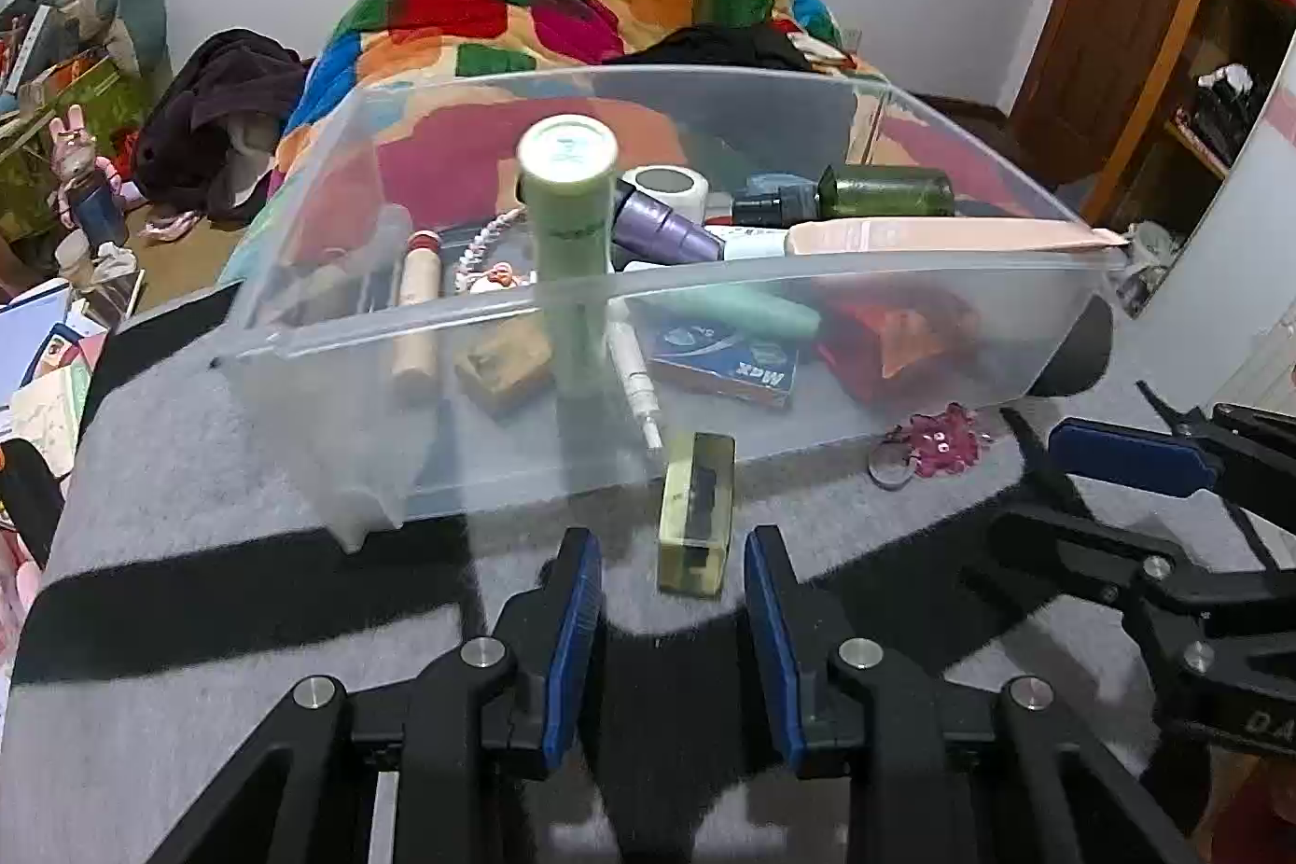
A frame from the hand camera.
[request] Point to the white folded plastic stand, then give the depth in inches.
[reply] white folded plastic stand not found
[request] Does the photo show a small green block? (Y/N)
[reply] Y
